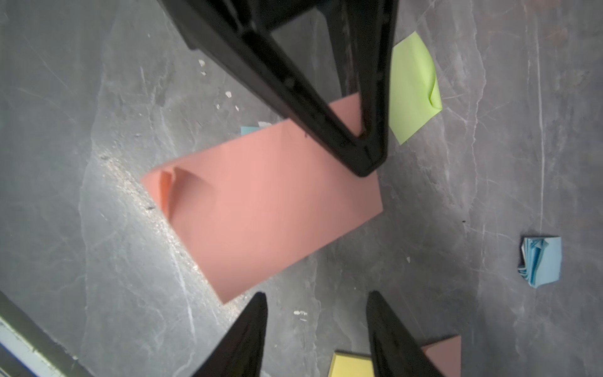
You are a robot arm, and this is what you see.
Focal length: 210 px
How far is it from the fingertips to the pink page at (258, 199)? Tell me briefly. Approximately 5 centimetres.
